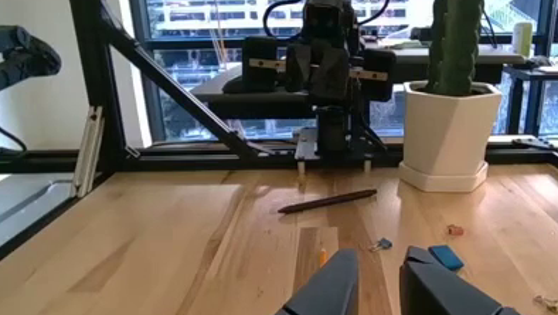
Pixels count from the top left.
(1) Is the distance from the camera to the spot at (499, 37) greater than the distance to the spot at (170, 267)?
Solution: Yes
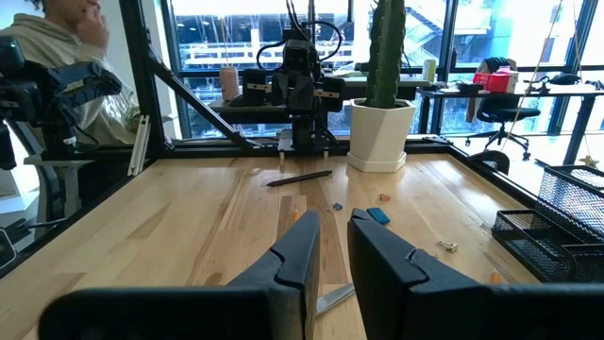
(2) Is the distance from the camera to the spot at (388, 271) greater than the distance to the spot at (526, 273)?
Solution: No
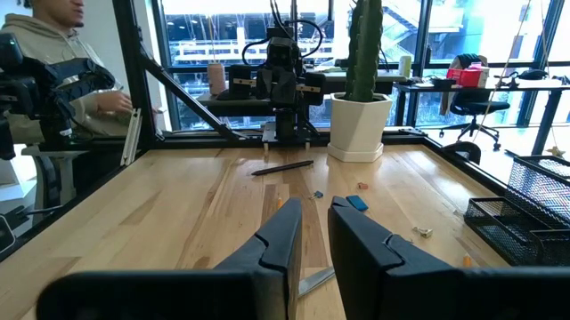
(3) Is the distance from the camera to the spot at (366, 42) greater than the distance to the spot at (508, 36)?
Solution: No
